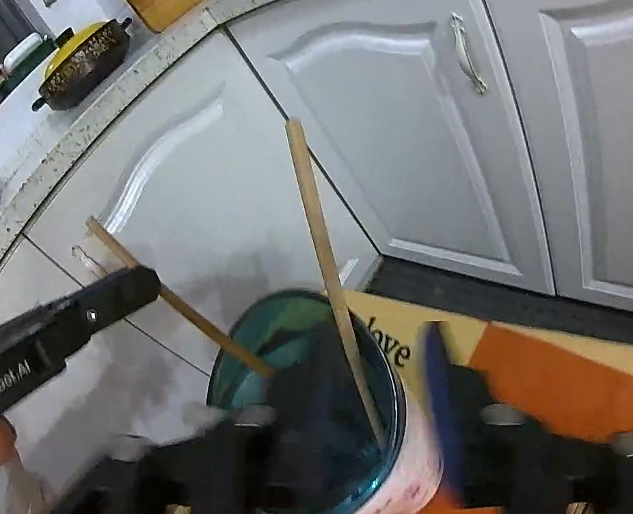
est. distance the thin stick at (329, 270) to the dark floor strip at (573, 317): 72 centimetres.
the surface at (596, 368)/the dark floor strip at (573, 317) farther from lens: The dark floor strip at (573, 317).
viewer distance to the cup at (413, 461): 19 centimetres.
sensor-to-thin stick at (329, 270) distance: 19 centimetres.
the surface at (79, 434) z distance from camera: 61 centimetres.
